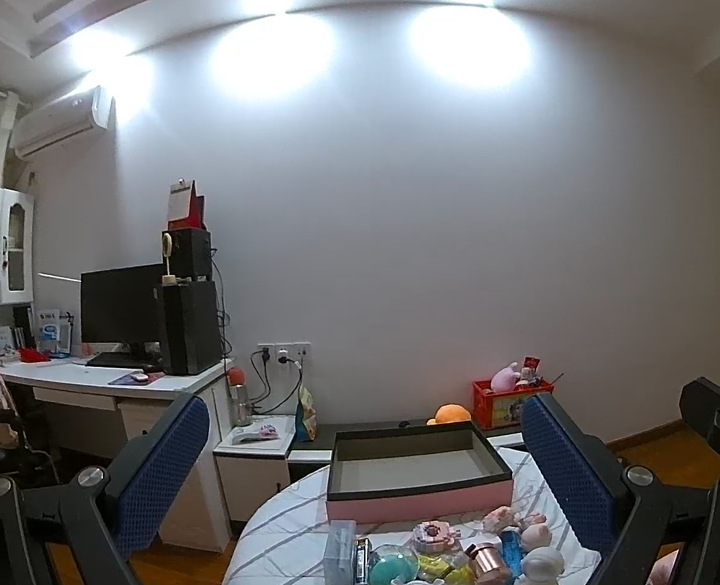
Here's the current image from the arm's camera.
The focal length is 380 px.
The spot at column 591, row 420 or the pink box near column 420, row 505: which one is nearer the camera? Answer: Going with the pink box near column 420, row 505.
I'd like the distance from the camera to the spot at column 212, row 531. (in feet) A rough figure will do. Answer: 4 feet or so.
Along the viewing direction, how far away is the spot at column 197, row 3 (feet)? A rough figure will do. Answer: Its depth is about 5 feet.
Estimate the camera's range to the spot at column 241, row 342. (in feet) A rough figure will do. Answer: Roughly 6 feet from the viewpoint.
